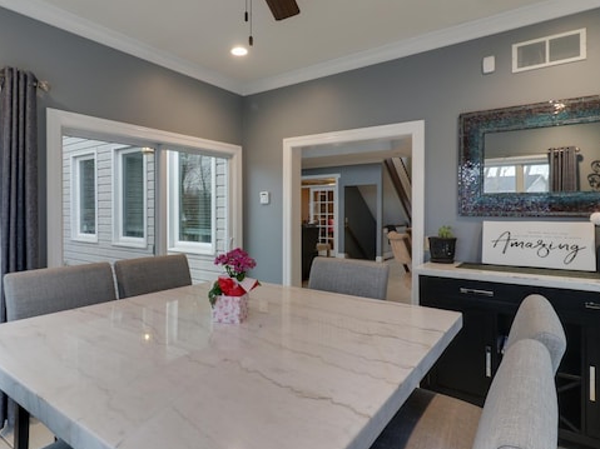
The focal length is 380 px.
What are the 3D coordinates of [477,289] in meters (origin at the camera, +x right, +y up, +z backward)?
(1.13, -0.42, -2.49)

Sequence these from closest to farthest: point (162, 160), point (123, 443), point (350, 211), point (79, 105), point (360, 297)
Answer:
point (123, 443), point (360, 297), point (79, 105), point (162, 160), point (350, 211)

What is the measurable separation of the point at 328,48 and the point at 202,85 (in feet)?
4.16

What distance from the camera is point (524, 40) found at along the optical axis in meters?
2.73

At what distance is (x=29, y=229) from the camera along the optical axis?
232cm

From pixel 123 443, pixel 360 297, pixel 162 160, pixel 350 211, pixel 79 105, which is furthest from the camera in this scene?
pixel 350 211

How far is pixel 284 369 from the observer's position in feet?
3.56

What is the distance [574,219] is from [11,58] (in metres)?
3.78

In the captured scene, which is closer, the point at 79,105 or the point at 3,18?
the point at 3,18

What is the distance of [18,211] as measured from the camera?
2293mm

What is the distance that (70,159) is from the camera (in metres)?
2.81

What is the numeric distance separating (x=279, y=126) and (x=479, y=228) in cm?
208

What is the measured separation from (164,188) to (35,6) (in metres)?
1.56

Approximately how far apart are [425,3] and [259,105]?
1919 millimetres

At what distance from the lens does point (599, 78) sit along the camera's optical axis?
252cm

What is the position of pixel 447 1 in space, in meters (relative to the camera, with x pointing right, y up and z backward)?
(0.96, 1.45, -2.53)

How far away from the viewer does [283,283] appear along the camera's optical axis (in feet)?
12.6

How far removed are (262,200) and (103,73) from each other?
1855mm

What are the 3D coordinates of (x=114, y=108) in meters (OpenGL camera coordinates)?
(-1.46, 0.92, -2.90)

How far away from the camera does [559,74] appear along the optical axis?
2.64 metres

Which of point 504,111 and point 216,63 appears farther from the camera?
point 216,63

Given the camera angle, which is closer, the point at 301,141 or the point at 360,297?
the point at 360,297

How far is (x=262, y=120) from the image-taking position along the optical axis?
13.0 ft
